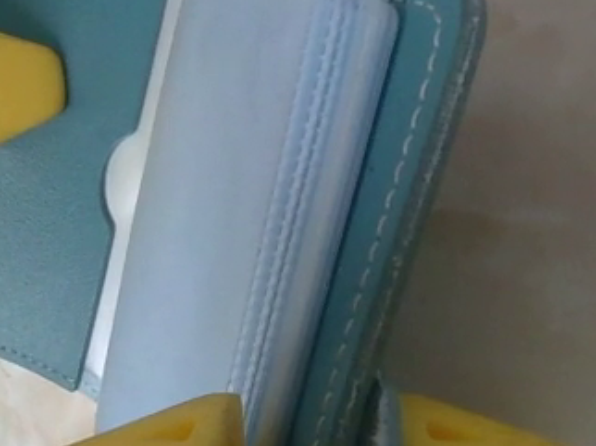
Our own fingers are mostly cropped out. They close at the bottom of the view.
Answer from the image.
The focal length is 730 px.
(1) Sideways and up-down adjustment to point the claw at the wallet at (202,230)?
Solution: 0.017 m left and 0.012 m up, then it's aligned.
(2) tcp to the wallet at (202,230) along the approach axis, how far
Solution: 0.029 m from the fingertips.
